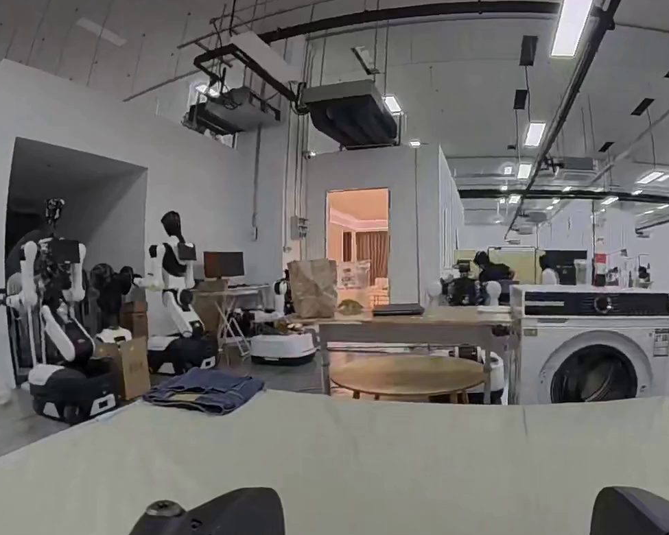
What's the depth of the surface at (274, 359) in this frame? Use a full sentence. The distance from the camera to the surface at (274, 359) is 12.9 feet.
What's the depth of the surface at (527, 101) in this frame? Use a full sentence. The distance from the camera to the surface at (527, 101) is 25.8 feet.
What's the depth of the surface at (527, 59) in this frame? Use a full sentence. The distance from the camera to the surface at (527, 59) is 20.7 feet.
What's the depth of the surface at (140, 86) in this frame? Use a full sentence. The distance from the camera to the surface at (140, 86) is 20.0 feet.
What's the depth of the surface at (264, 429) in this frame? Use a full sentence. The distance from the camera to the surface at (264, 429) is 2.6 feet.
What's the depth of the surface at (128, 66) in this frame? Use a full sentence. The distance from the camera to the surface at (128, 66) is 20.0 feet.
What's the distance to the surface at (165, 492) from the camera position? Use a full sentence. The surface at (165, 492) lies at roughly 1.7 feet from the camera.
